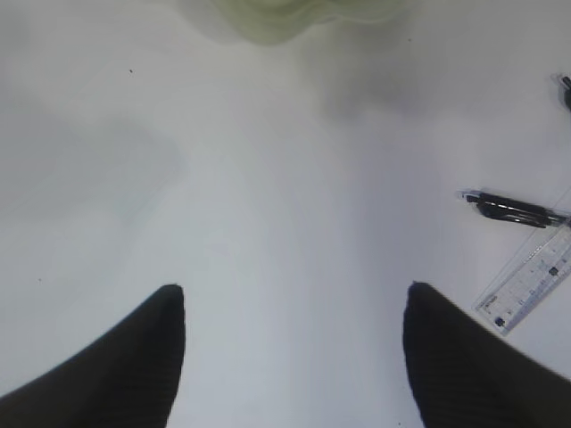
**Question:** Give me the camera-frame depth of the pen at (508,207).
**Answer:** Approx. 30.1 centimeters

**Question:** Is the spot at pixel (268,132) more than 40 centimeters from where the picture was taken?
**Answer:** No

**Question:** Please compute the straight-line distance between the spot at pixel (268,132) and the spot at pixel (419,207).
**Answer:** Approx. 11.7 centimeters

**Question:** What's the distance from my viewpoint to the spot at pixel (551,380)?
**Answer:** Approx. 7.4 centimeters

